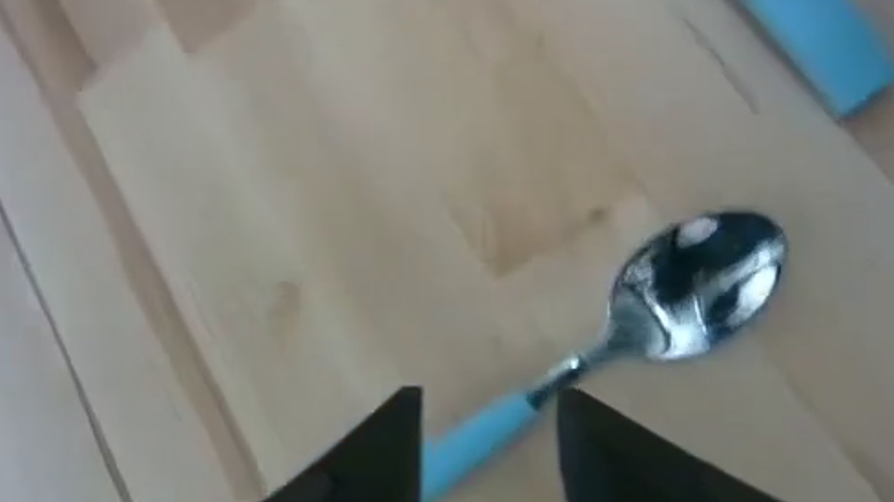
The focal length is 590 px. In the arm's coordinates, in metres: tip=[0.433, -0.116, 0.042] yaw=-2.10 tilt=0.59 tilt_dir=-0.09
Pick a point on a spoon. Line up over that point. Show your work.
Spoon: at (703, 289)
Spot straight below the gripper: (525, 411)
Gap right in the picture ≈ 0.042 m
Gap up in the picture ≈ 0.026 m
Picture right, in the arm's axes = (cos(yaw), sin(yaw)) = (cos(-2.10), sin(-2.10)) = (-0.505, -0.863)
Picture up, in the arm's axes = (-sin(yaw), cos(yaw)) = (0.863, -0.505)
Move = gap right * picture right + gap up * picture up = 0.042 * (-0.505, -0.863) + 0.026 * (0.863, -0.505) = (0.001, -0.049) m
Target = tip + move = (0.433, -0.116) + (0.001, -0.049) = (0.434, -0.165) m
Length of the move = sqrt(0.001^2 + (-0.049)^2) = 0.049 m
Lined up to begin with (within 0.02 m)? 0.049 >= 0.02, so no
